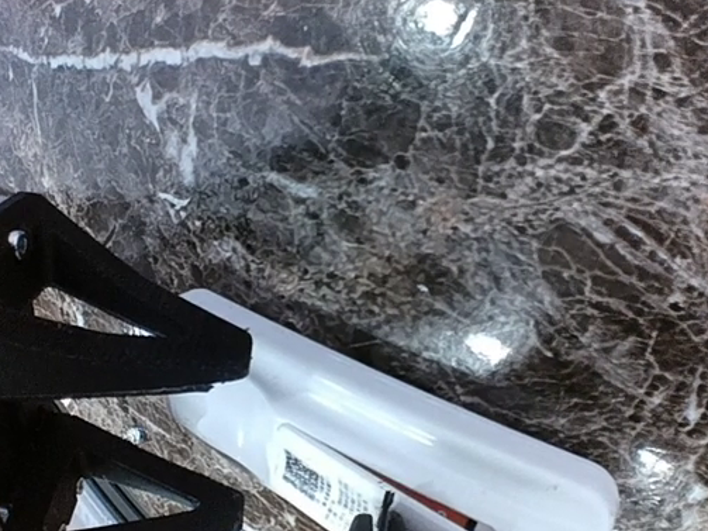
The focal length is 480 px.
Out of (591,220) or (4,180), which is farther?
(4,180)

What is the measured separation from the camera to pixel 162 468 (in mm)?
131

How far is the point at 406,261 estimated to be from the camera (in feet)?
0.350

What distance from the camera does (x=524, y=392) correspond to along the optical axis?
9.7 centimetres

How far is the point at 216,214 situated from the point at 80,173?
0.290 ft

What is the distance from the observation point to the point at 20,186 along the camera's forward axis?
0.223 metres

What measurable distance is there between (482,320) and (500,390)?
0.66 inches

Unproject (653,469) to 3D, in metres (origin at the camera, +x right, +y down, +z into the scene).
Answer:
(0.065, 0.044, 0.084)

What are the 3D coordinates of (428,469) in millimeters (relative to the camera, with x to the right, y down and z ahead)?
(15, 42, 92)

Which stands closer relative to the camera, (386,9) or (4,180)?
(386,9)

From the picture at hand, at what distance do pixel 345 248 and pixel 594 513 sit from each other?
3.18 inches

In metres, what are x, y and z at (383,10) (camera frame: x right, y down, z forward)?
(0.006, -0.056, 0.096)

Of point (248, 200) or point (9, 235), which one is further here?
point (248, 200)

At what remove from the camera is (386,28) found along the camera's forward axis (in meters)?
0.097

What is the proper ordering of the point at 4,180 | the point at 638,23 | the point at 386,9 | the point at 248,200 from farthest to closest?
the point at 4,180 → the point at 248,200 → the point at 386,9 → the point at 638,23

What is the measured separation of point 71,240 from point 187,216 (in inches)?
1.67

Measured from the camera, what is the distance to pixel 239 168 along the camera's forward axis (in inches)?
5.03

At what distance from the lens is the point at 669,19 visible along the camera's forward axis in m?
0.066

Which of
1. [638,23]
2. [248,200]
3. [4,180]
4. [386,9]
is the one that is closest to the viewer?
[638,23]

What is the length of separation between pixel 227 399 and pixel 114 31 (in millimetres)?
137

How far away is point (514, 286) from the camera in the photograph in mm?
94

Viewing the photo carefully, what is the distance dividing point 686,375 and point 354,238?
79 mm

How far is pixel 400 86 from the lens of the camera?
0.098 meters
